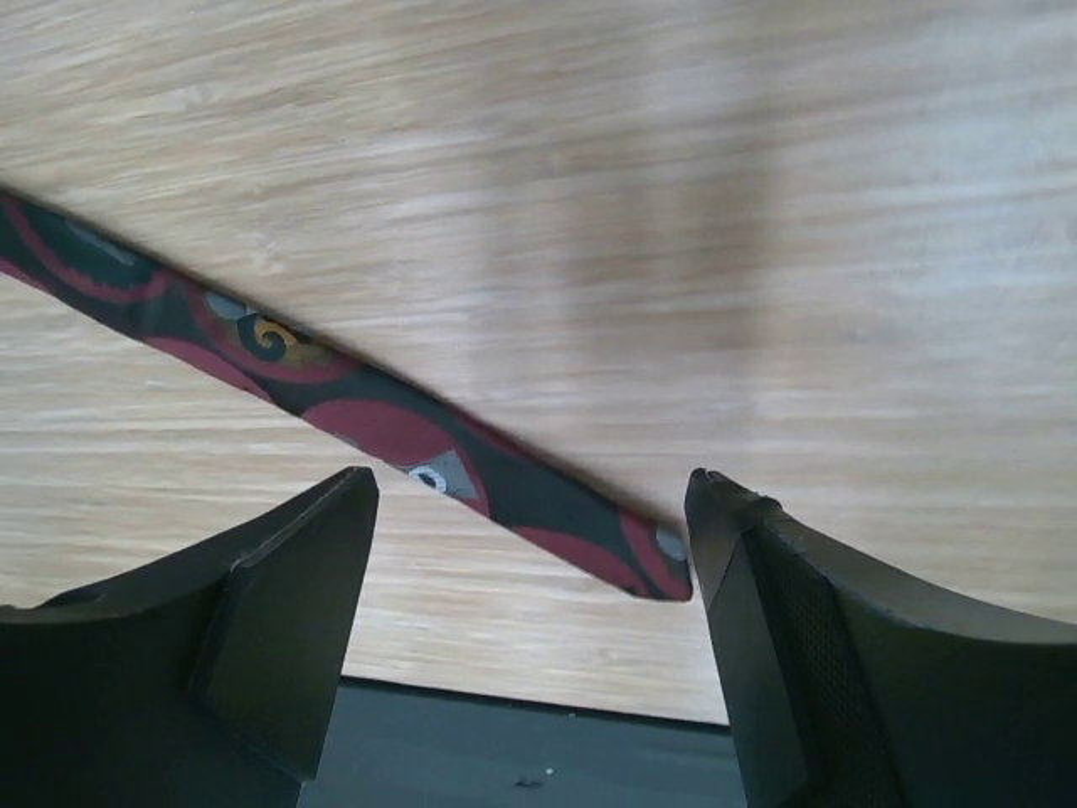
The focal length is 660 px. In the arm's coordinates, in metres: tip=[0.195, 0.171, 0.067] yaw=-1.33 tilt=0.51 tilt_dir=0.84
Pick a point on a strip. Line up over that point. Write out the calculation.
Strip: pixel (106, 278)
Where the gripper would land: (589, 385)
Gap right in the image ≈ -0.170 m
Gap up in the image ≈ 0.021 m
Image right, in the arm's axes = (cos(yaw), sin(yaw)) = (cos(-1.33), sin(-1.33)) = (0.238, -0.971)
Image up, in the arm's axes = (-sin(yaw), cos(yaw)) = (0.971, 0.238)
Move = gap right · image right + gap up · image up = -0.170 · (0.238, -0.971) + 0.021 · (0.971, 0.238) = (-0.020, 0.170) m
Target = tip + move = (0.195, 0.171) + (-0.020, 0.170) = (0.175, 0.341) m
Length of the move = √((-0.020)² + 0.170²) = 0.171 m
Lined up to begin with (within 0.02 m)? 0.171 ≥ 0.02, so no
